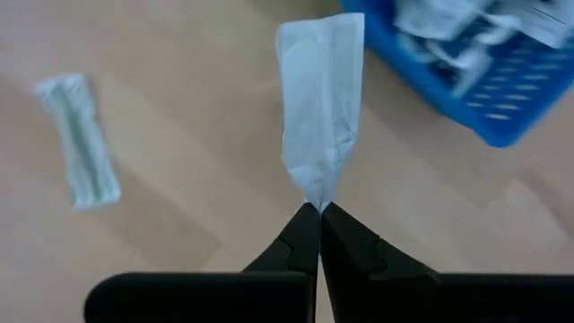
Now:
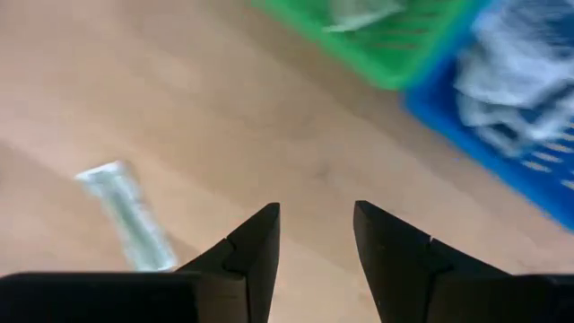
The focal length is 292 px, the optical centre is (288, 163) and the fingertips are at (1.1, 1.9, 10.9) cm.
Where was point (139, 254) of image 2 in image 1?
[84, 180]
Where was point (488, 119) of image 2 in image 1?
[420, 53]
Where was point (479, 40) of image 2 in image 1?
out of view
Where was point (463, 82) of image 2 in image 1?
[399, 19]
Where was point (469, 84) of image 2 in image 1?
[403, 21]
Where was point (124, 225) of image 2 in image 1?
[72, 143]
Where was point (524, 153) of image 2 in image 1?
[463, 95]
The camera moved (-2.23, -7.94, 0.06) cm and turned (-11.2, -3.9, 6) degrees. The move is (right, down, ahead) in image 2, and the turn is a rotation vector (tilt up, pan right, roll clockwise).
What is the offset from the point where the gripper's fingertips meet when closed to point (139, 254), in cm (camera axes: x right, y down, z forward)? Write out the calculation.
In image 1: (84, 180)
Lens distortion: small
Corrected for the turn = (84, 180) rotated by (11.2, 3.9, -6) degrees = (112, 143)
Shift in y = 143 − 254 = -111 px
Pixels from centre = 143 − 163 = -20 px
Depth = (focal length × move down − pixels from centre × move ahead) / shift = (292 × (-7.94) − (-20) × 0.06) / (-111) = (-2318.48 − (-1.2)) / (-111) = -2317.28 / (-111) = 20.9 cm
Right of the camera ≈ -10.8 cm
Down from the camera ≈ 6.6 cm
Offset = (right, down, depth) − fingertips = (-10.8, 6.6, 20.9) − (1.1, 1.9, 10.9) = (-11.9, 4.7, 10.0) cm
Would the fingertips close on that exact spot? no
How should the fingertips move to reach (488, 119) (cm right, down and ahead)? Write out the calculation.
In image 1: (420, 53)
Lens distortion: small
Corrected for the turn = (420, 53) rotated by (11.2, 3.9, -6) degrees = (443, -41)
Shift in y = -41 − 119 = -160 px
Pixels from centre = -41 − 163 = -204 px
Depth = (focal length × move down − pixels from centre × move ahead) / shift = (292 × (-7.94) − (-204) × 0.06) / (-160) = (-2318.48 − (-12.24)) / (-160) = -2306.24 / (-160) = 14.4 cm
Right of the camera = (x − centre x) × depth / focal length = (488 − 288) × 14.4 / 292 = 9.9 cm
Down from the camera = (y − centre y) × depth / focal length = (119 − 163) × 14.4 / 292 = -2.2 cm
Offset = (right, down, depth) − fingertips = (9.9, -2.2, 14.4) − (1.1, 1.9, 10.9) = (8.8, -4.1, 3.5) cm
Would the fingertips close on that exact spot? no
